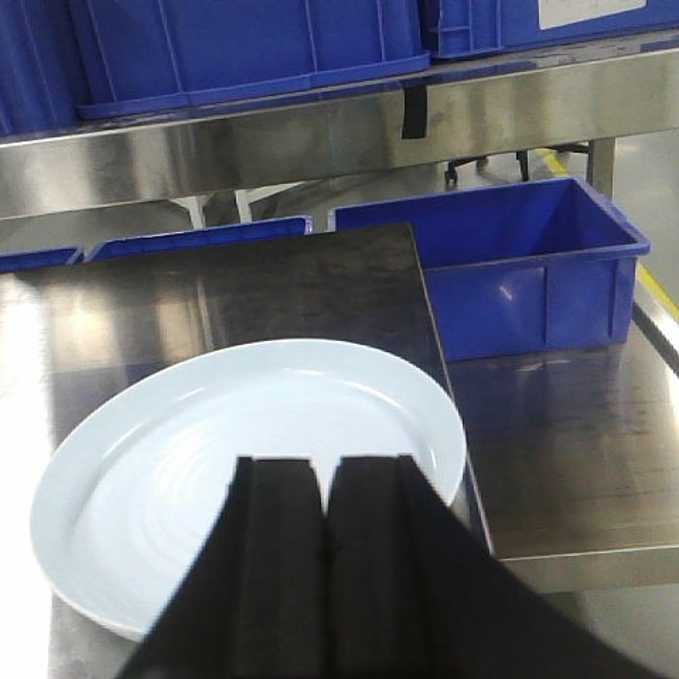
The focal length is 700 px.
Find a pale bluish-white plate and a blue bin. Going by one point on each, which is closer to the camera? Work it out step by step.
Pale bluish-white plate: pixel (130, 494), depth: about 32.0 cm
Blue bin: pixel (526, 262), depth: about 108.5 cm
Compare the depths: 32.0 < 108.5
Answer: pale bluish-white plate
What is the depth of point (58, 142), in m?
0.56
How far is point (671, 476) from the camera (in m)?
0.86
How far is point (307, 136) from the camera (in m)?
0.55
